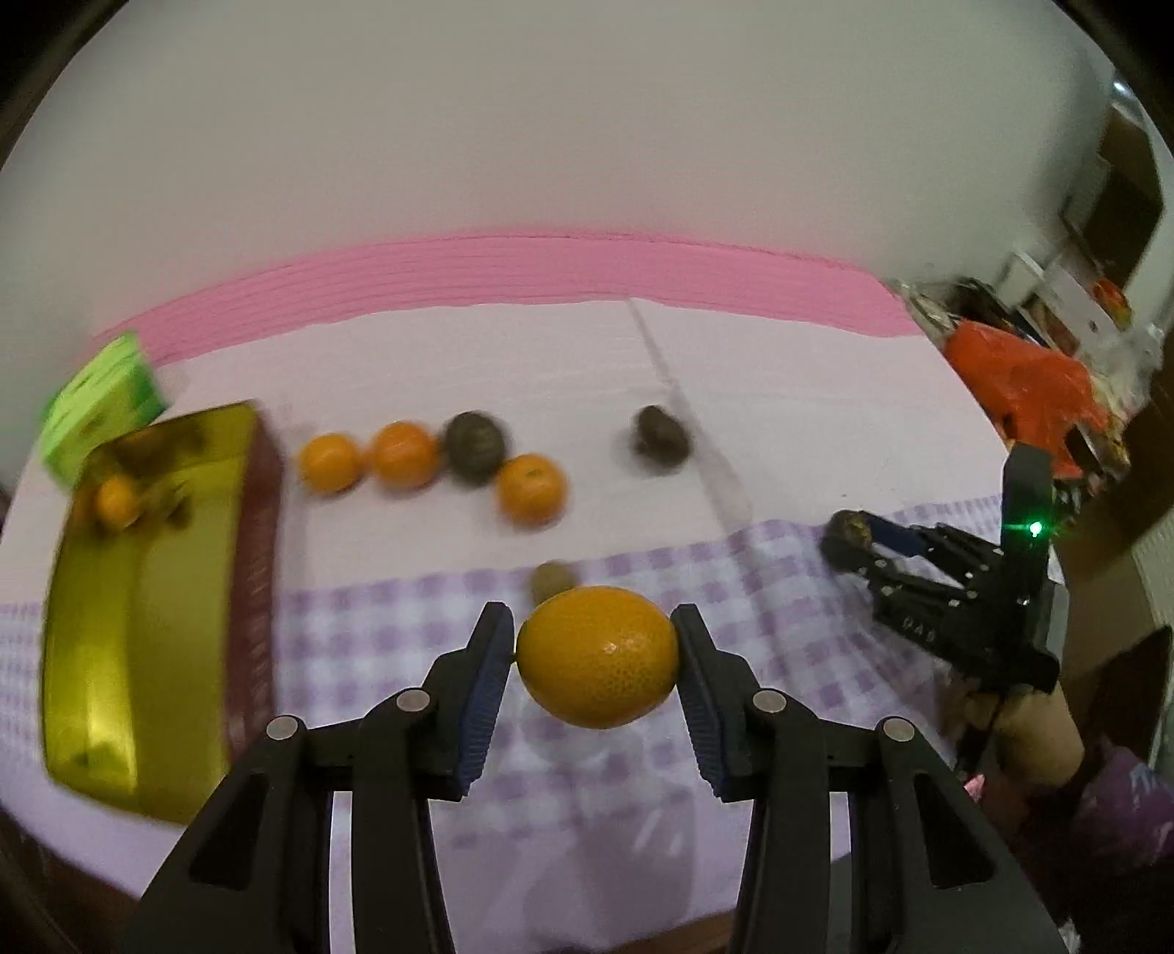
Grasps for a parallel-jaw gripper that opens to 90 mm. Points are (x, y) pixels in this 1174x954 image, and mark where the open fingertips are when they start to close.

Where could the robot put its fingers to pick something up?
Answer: [[624, 478], [685, 418]]

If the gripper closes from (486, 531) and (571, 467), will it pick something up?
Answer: Yes

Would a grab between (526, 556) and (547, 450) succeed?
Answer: Yes

